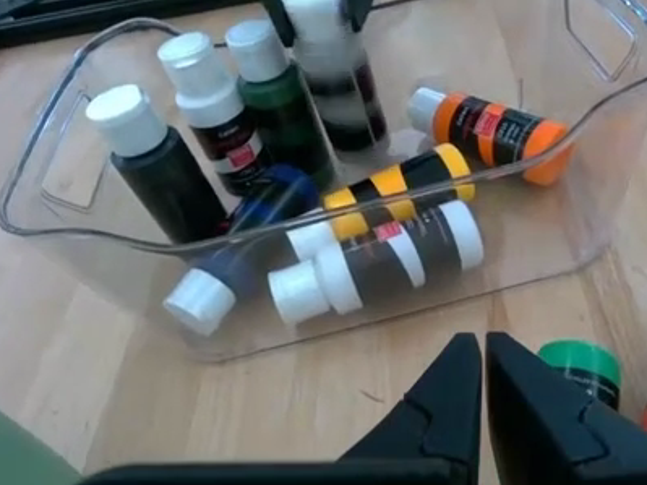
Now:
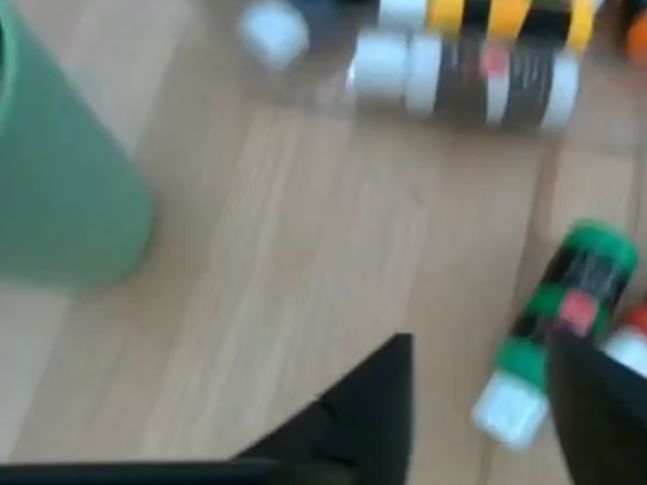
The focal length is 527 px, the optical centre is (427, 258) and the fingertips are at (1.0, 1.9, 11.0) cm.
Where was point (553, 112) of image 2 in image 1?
[464, 244]
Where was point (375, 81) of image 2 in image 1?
[296, 302]
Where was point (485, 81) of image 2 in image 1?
[390, 248]
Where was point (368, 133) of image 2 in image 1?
[313, 355]
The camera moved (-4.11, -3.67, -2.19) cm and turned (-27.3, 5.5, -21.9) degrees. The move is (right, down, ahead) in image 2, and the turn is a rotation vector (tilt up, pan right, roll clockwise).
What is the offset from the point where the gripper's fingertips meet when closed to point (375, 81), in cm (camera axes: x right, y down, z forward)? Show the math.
In image 1: (296, 302)
Lens distortion: small
Without the rotation = (296, 302) rotated by (27.3, -5.5, 21.9) degrees = (269, -30)
Disparity in y = -30 - 81 = -111 px
Pixels from centre = -30 - 258 = -288 px
Depth = (focal length * move down - pixels from centre * move ahead) / disparity = (527 * (-3.67) - (-288) * (-2.19)) / (-111) = (-1934.09 - 630.72) / (-111) = -2564.81 / (-111) = 23.1 cm
Right of the camera = (x - centre x) * depth / focal length = (375 - 427) * 23.1 / 527 = -2.3 cm
Down from the camera = (y - centre y) * depth / focal length = (81 - 258) * 23.1 / 527 = -7.8 cm
Offset = (right, down, depth) - fingertips = (-2.3, -7.8, 23.1) - (1.0, 1.9, 11.0) = (-3.3, -9.7, 12.1) cm
Between the fingers? no
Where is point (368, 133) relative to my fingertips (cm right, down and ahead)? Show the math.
In image 1: (313, 355)
Lens distortion: small
Without the rotation = (313, 355) rotated by (27.3, -5.5, 21.9) degrees = (272, 38)
Disparity in x = 272 - 368 = -96 px
Pixels from centre = 272 - 427 = -155 px
Depth = (focal length * move right - pixels from centre * move ahead) / disparity = (527 * (-4.11) - (-155) * (-2.19)) / (-96) = (-2165.97 - 339.45) / (-96) = -2505.42 / (-96) = 26.1 cm
Right of the camera = (x - centre x) * depth / focal length = (368 - 427) * 26.1 / 527 = -2.9 cm
Down from the camera = (y - centre y) * depth / focal length = (133 - 258) * 26.1 / 527 = -6.2 cm
Offset = (right, down, depth) - fingertips = (-2.9, -6.2, 26.1) - (1.0, 1.9, 11.0) = (-3.9, -8.1, 15.1) cm
Between the fingers? no
